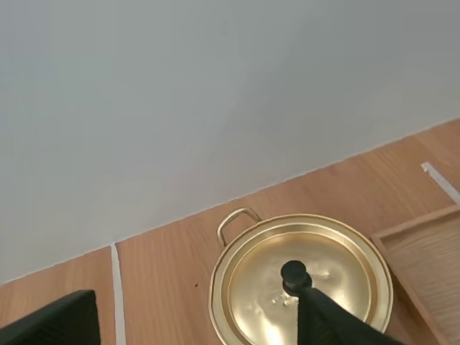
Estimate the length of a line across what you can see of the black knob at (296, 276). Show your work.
Real span: about 2.5 cm
Opposite edges: (282, 284), (307, 272)
Apparent span = sqrt((307 - 282)^2 + (284 - 272)^2) = 28 px
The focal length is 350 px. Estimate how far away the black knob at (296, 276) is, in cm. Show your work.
Distance from the camera = focal length * real span / apparent span = 350 * 2.5 / 28 = 31.2 cm
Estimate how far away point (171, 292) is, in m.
0.448
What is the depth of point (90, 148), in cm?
39.9
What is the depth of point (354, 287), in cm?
32.0
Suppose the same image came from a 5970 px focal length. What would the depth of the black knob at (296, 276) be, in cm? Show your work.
Distance from the camera = focal length * real span / apparent span = 5970 * 2.5 / 28 = 533.0 cm
